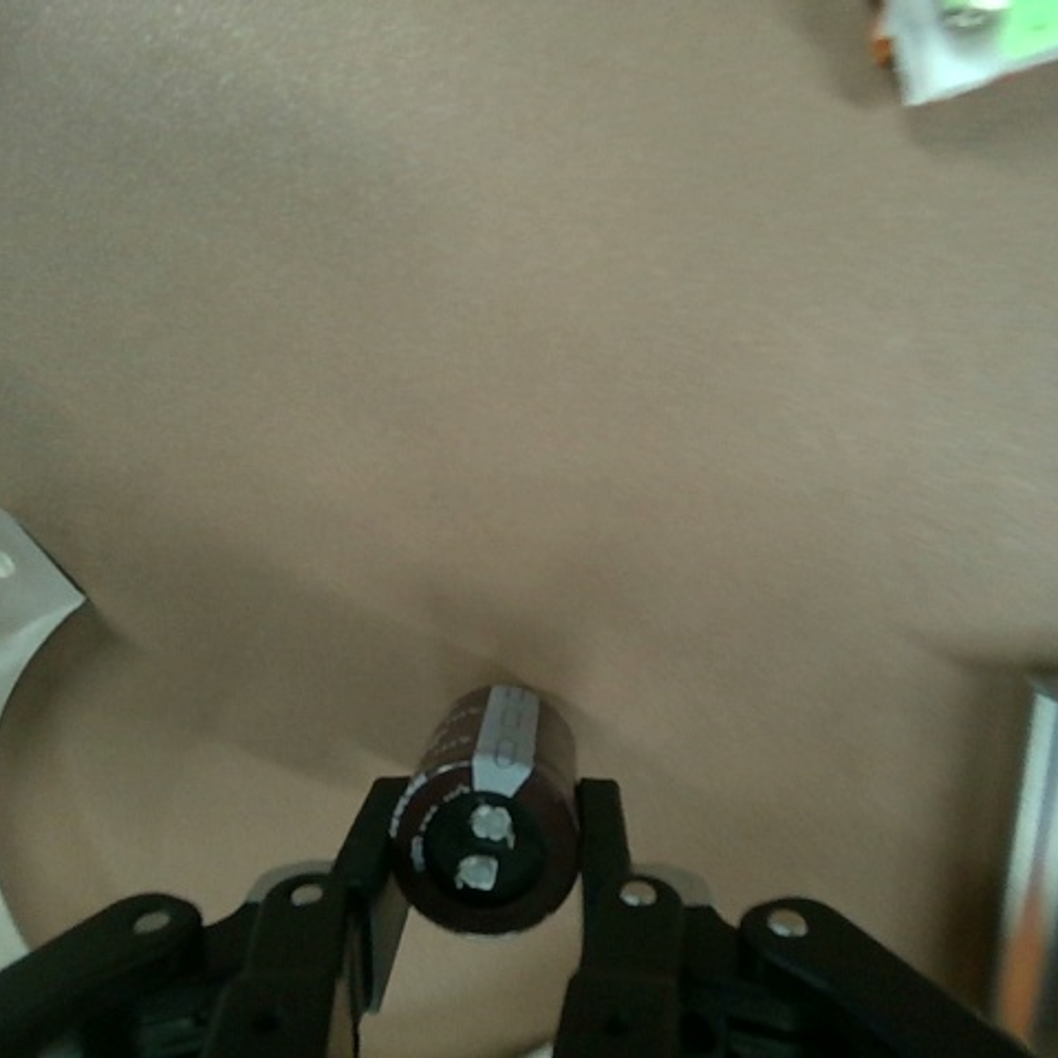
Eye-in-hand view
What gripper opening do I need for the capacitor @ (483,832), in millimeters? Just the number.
28
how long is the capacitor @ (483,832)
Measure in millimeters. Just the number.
44
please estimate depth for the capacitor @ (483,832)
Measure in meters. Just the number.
0.132
